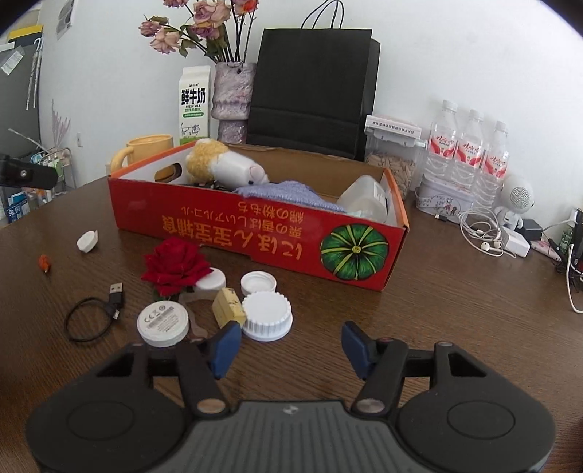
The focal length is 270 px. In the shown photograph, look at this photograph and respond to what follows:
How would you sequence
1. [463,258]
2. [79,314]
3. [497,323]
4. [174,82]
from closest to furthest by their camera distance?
1. [79,314]
2. [497,323]
3. [463,258]
4. [174,82]

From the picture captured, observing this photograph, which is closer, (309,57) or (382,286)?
(382,286)

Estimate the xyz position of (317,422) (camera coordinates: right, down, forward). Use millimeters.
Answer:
(5, 34, 50)

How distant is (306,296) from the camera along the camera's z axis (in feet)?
0.772

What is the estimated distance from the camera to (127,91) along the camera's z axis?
31.58 inches

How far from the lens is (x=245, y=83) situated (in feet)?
1.677

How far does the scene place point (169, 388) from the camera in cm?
14.4

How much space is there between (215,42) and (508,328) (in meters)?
0.749

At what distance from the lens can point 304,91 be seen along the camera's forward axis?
47.0cm

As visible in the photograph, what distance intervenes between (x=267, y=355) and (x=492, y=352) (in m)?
0.205

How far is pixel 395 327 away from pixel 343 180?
27.7 cm

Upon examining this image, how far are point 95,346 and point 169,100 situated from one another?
89.5 centimetres

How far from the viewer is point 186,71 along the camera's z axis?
1.624 feet

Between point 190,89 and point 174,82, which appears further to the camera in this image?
point 174,82

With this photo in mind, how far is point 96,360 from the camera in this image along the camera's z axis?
0.486ft

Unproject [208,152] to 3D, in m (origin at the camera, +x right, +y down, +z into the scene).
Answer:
(-0.110, -0.146, 0.325)

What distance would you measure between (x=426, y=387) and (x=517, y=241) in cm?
39.1

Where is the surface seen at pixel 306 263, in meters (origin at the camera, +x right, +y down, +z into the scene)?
(0.013, 0.001, 0.251)

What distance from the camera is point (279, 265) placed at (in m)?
0.260

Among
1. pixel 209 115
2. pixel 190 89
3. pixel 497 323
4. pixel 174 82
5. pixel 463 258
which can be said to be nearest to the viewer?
pixel 497 323

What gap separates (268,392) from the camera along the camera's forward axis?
0.156 m

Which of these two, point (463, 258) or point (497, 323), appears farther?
point (463, 258)
